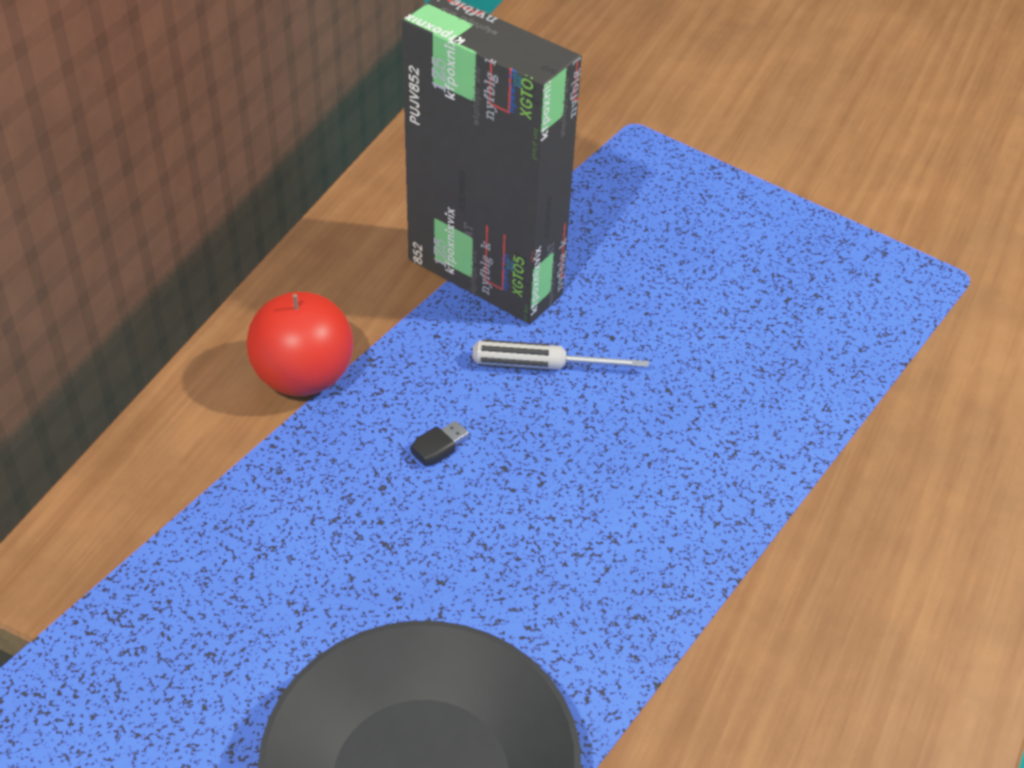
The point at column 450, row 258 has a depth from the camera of 0.902 m.
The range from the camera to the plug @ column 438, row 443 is 0.813 m.
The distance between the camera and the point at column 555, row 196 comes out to 0.837 m.
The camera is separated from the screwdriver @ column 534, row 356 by 0.858 m.
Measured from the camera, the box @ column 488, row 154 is 0.823 m away.
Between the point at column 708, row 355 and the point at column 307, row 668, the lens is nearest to the point at column 307, row 668.
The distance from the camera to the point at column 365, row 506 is 0.793 m.
